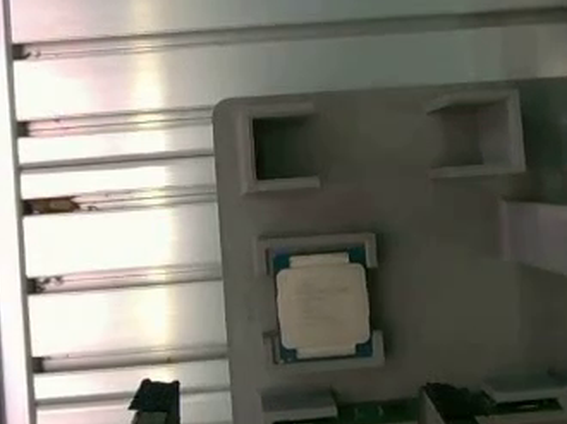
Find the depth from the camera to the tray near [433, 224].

34.5 centimeters

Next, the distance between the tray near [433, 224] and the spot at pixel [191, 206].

12.2 centimeters

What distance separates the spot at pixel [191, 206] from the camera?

34.3 centimeters

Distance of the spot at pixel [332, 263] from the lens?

32.9 centimeters

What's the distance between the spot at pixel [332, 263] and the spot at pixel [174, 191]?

8.7 centimeters

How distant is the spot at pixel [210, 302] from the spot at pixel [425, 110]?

14.5 centimeters

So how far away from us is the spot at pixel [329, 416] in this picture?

32.3 centimeters

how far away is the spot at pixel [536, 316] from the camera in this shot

35.1 centimeters

